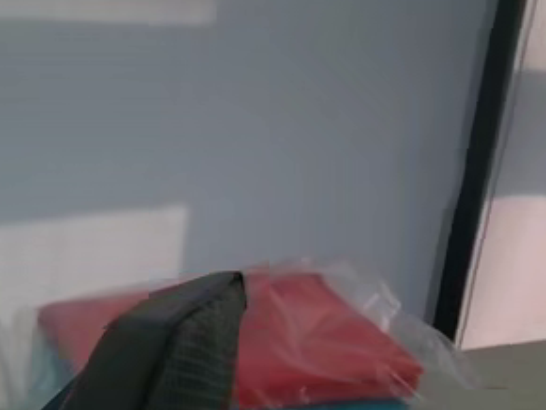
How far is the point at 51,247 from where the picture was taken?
2.505 feet

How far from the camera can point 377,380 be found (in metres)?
0.479

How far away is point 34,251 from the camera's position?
2.484 feet

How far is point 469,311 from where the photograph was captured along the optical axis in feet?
3.310

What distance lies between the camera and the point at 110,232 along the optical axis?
78.6 cm

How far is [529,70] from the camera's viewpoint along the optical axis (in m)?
0.906

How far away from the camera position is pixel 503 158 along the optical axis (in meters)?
0.940

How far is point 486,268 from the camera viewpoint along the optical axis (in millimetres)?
992
